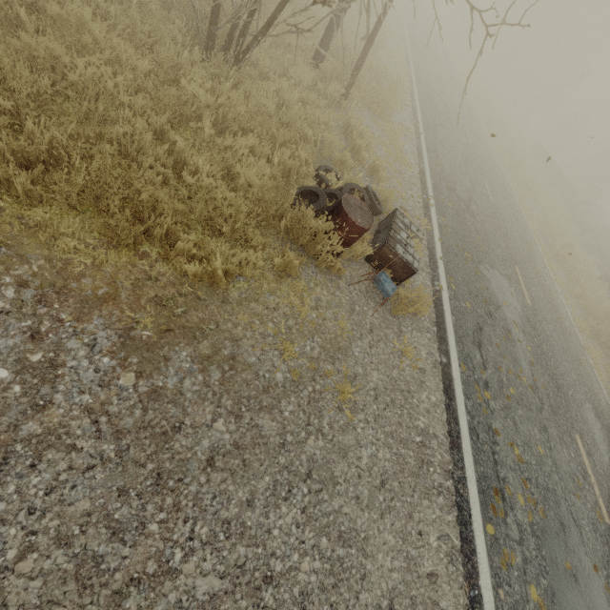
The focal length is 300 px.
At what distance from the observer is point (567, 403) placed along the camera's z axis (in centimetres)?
673

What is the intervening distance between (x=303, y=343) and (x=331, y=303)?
2.87ft

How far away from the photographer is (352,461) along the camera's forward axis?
3381mm

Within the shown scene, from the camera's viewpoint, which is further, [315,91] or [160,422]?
[315,91]

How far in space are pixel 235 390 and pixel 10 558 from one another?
1.78 metres

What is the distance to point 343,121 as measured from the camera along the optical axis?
24.8 feet

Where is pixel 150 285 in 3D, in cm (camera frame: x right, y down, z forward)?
(-163, -21, 321)

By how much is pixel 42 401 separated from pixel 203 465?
1334 mm

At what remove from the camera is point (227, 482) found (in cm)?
262

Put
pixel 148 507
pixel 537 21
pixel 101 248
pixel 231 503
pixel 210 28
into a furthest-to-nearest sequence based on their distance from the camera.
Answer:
1. pixel 537 21
2. pixel 210 28
3. pixel 101 248
4. pixel 231 503
5. pixel 148 507

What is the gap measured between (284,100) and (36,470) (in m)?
6.87

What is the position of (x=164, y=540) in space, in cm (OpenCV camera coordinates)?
(-104, 174, 226)

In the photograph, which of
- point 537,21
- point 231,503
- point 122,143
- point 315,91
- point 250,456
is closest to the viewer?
point 231,503

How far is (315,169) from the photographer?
19.2 feet

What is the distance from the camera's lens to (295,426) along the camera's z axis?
126 inches

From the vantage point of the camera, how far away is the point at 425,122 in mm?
11680

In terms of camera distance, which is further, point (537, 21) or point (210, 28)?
point (537, 21)

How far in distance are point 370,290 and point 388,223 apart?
4.77ft

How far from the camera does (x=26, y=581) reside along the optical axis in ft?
6.25

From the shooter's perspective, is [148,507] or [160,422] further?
[160,422]

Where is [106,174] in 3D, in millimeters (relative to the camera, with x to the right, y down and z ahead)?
(-1917, -1255, 2941)
